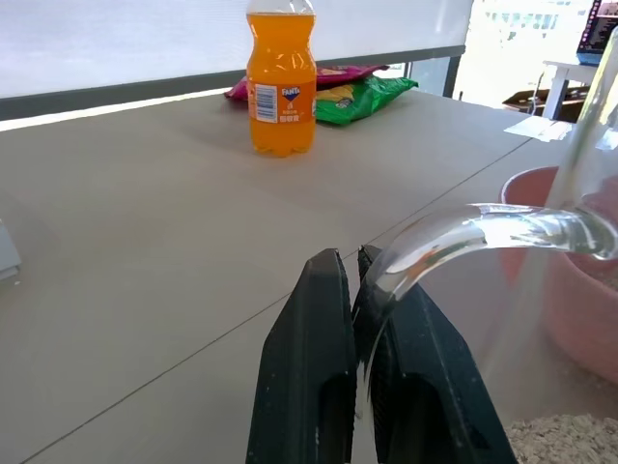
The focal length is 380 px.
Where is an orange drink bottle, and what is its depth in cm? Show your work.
Location: (282, 74)
Edge pixels: (247, 78), (316, 78)
Size in the image = 316 - 247 = 69 px
Physical size: about 6.0 cm
Depth = focal length * physical size / size in the image = 380 * 6.0 / 69 = 33.0 cm
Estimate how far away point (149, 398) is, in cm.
14.2
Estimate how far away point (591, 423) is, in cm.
13.4
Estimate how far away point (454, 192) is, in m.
0.310
